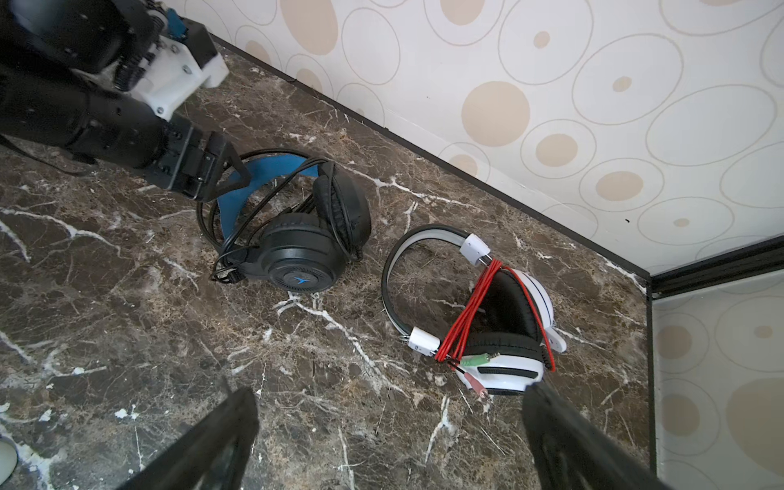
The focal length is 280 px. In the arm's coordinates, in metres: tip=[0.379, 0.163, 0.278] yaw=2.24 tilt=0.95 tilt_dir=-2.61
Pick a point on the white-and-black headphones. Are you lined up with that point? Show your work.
White-and-black headphones: pixel (507, 358)
Spot straight below the gripper: (345, 393)
Error right in the image ≈ 0.159 m
Error up in the image ≈ 0.030 m
Image right, in the arm's axes = (cos(yaw), sin(yaw)) = (cos(2.24), sin(2.24)) = (-0.620, 0.784)
Image up, in the arm's axes = (-sin(yaw), cos(yaw)) = (-0.784, -0.620)
Move = error right * image right + error up * image up = 0.159 * (-0.620, 0.784) + 0.030 * (-0.784, -0.620) = (-0.122, 0.106) m
Goal = tip + move = (0.379, 0.163) + (-0.122, 0.106) = (0.257, 0.269) m
Distance to move = sqrt((-0.122)^2 + 0.106^2) = 0.162 m
Lined up (within 0.02 m)? 0.162 >= 0.02, so no
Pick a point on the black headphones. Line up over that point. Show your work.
Black headphones: pixel (306, 246)
Spot straight below the gripper: (345, 393)
Error right in the image ≈ -0.052 m
Error up in the image ≈ 0.118 m
Image right, in the arm's axes = (cos(yaw), sin(yaw)) = (cos(2.24), sin(2.24)) = (-0.620, 0.784)
Image up, in the arm's axes = (-sin(yaw), cos(yaw)) = (-0.784, -0.620)
Move = error right * image right + error up * image up = -0.052 * (-0.620, 0.784) + 0.118 * (-0.784, -0.620) = (-0.060, -0.114) m
Goal = tip + move = (0.379, 0.163) + (-0.060, -0.114) = (0.319, 0.049) m
Distance to move = sqrt((-0.060)^2 + (-0.114)^2) = 0.129 m
Lined up before the move (within 0.02 m)? 0.129 >= 0.02, so no
